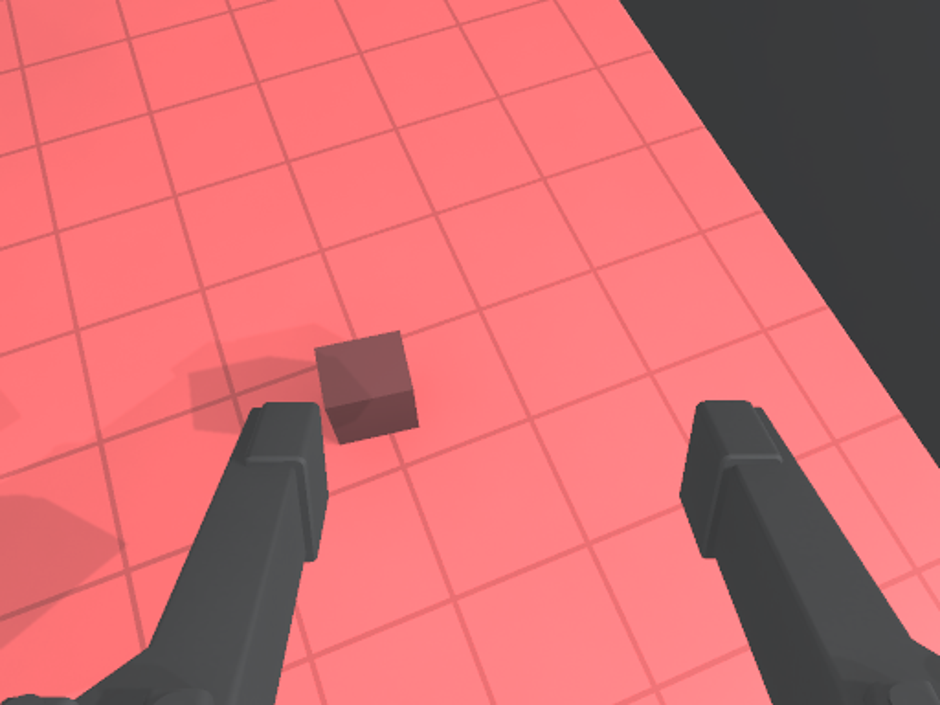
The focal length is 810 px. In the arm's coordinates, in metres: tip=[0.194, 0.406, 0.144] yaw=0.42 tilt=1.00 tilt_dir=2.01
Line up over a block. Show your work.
Block: pixel (366, 388)
Where the gripper would land if it went straight down: (492, 572)
Offset right in the image ~ -0.034 m
Offset up in the image ~ 0.044 m
Image right, in the arm's axes = (cos(yaw), sin(yaw)) = (cos(0.42), sin(0.42)) = (0.913, 0.408)
Image up, in the arm's axes = (-sin(yaw), cos(yaw)) = (-0.408, 0.913)
Move = offset right * image right + offset up * image up = -0.034 * (0.913, 0.408) + 0.044 * (-0.408, 0.913) = (-0.049, 0.026) m
Target = tip + move = (0.194, 0.406) + (-0.049, 0.026) = (0.145, 0.432) m
Distance to move = sqrt((-0.049)**2 + 0.026**2) = 0.055 m
Already lined up (within 0.02 m)? 0.055 >= 0.02, so no
